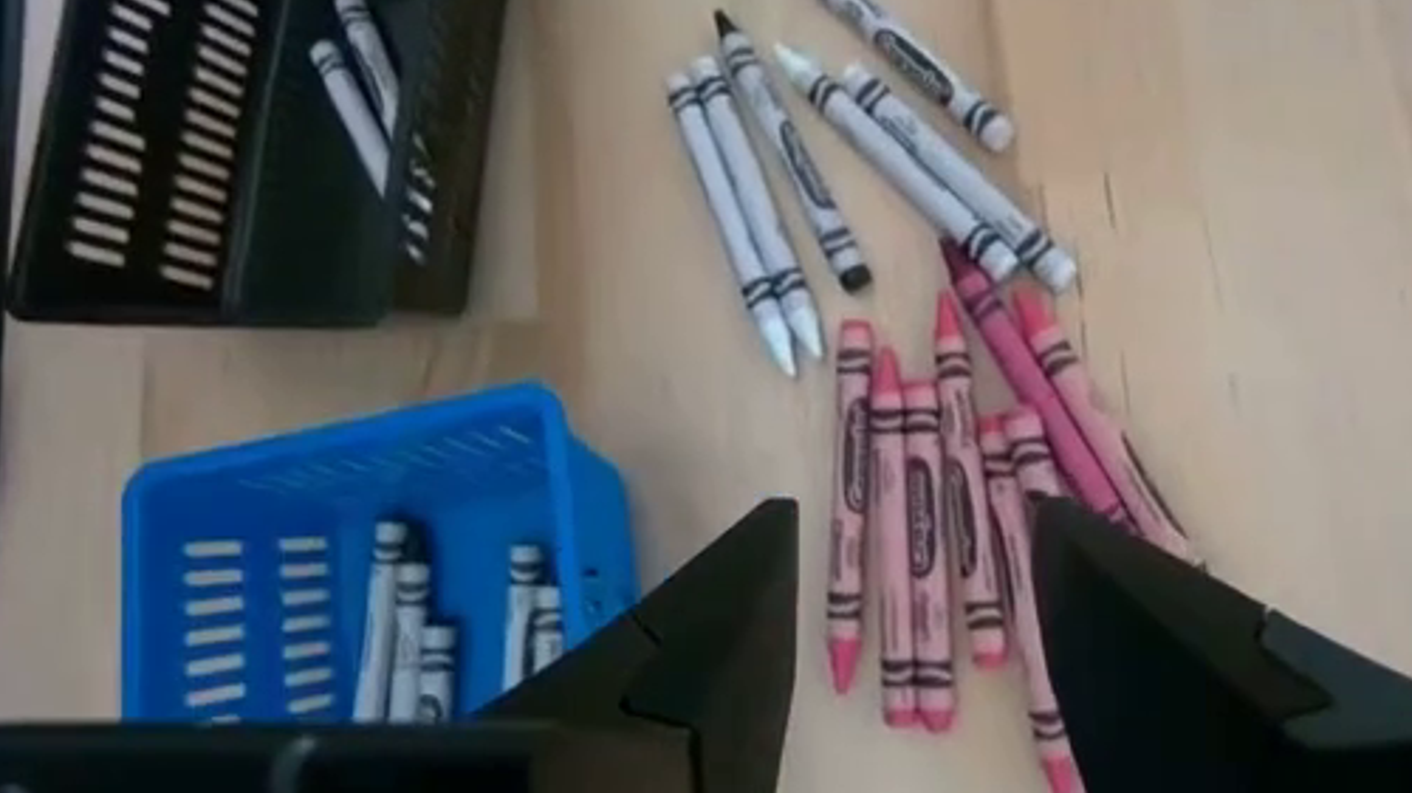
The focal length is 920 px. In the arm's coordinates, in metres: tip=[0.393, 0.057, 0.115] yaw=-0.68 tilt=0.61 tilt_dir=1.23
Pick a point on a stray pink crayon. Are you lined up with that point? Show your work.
Stray pink crayon: pixel (967, 492)
Spot straight below the gripper: (990, 548)
Offset right in the image ≈ -0.005 m
Offset up in the image ≈ 0.014 m
Image right, in the arm's axes = (cos(yaw), sin(yaw)) = (cos(-0.68), sin(-0.68)) = (0.778, -0.629)
Image up, in the arm's axes = (-sin(yaw), cos(yaw)) = (0.629, 0.778)
Move = offset right × image right + offset up × image up = -0.005 × (0.778, -0.629) + 0.014 × (0.629, 0.778) = (0.005, 0.014) m
New position = tip + move = (0.393, 0.057) + (0.005, 0.014) = (0.398, 0.071) m
Length of the move = √(0.005² + 0.014²) = 0.015 m
Lined up (within 0.02 m)? 0.015 < 0.02, so yes
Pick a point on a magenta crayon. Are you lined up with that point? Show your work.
Magenta crayon: pixel (936, 678)
Spot straight below the gripper: (990, 548)
Offset right in the image ≈ -0.013 m
Offset up in the image ≈ -0.030 m
Image right, in the arm's axes = (cos(yaw), sin(yaw)) = (cos(-0.68), sin(-0.68)) = (0.778, -0.629)
Image up, in the arm's axes = (-sin(yaw), cos(yaw)) = (0.629, 0.778)
Move = offset right × image right + offset up × image up = -0.013 × (0.778, -0.629) + (-0.030) × (0.629, 0.778) = (-0.029, -0.015) m
New position = tip + move = (0.393, 0.057) + (-0.029, -0.015) = (0.364, 0.042) m
Length of the move = √((-0.029)² + (-0.015)²) = 0.033 m
Lined up (within 0.02 m)? 0.033 ≥ 0.02, so no
